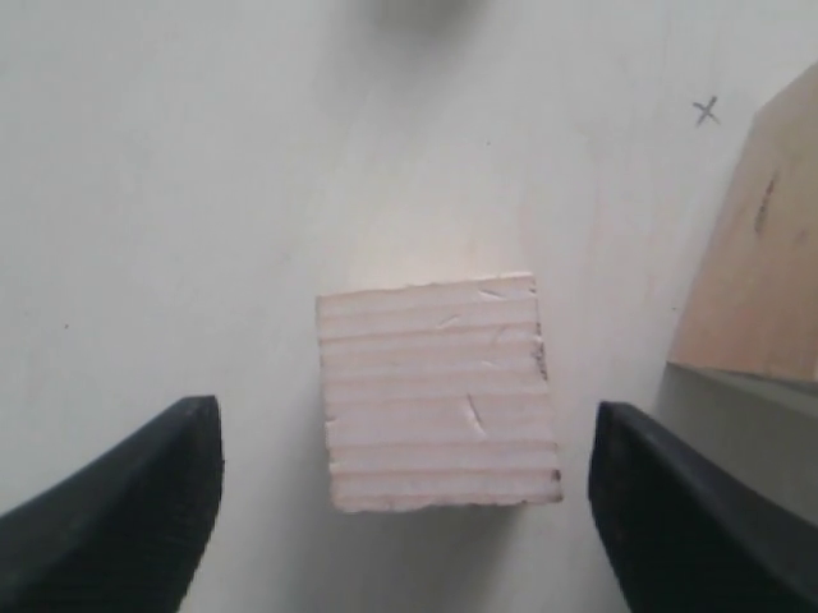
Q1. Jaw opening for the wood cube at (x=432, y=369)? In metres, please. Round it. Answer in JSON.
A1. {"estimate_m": 0.05}

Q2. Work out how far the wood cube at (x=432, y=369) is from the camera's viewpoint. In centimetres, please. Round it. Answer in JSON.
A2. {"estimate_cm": 14}

